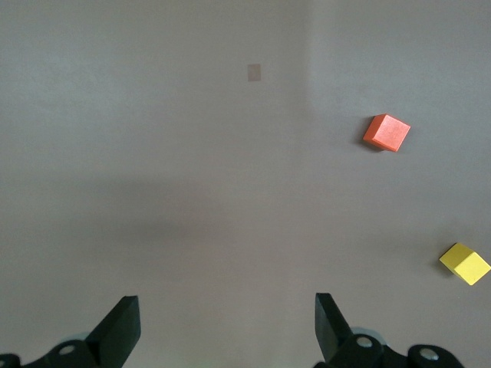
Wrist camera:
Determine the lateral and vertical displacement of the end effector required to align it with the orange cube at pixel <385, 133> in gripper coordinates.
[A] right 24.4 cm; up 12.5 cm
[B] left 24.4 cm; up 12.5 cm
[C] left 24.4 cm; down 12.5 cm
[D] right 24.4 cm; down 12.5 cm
A
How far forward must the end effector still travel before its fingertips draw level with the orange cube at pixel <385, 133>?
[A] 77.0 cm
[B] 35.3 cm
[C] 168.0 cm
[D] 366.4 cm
B
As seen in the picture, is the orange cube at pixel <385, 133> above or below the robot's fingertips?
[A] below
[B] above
B
